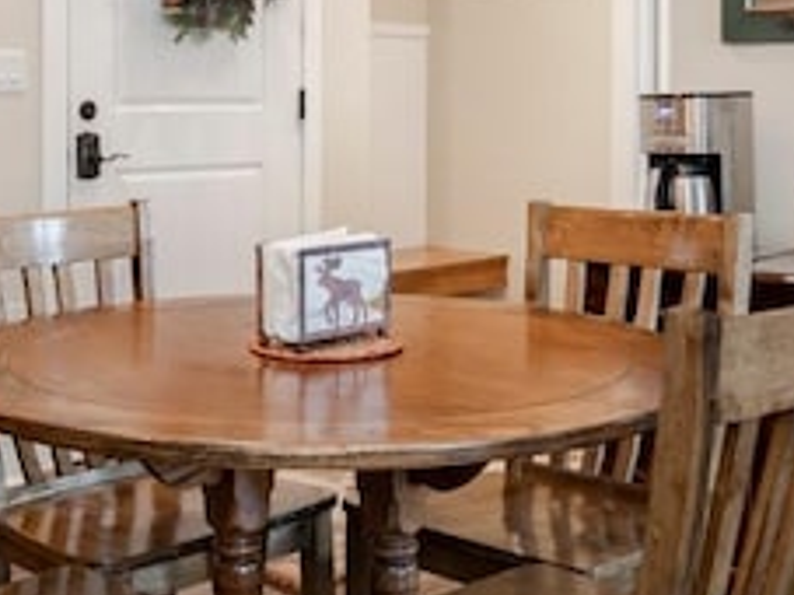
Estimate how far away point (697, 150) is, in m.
3.09
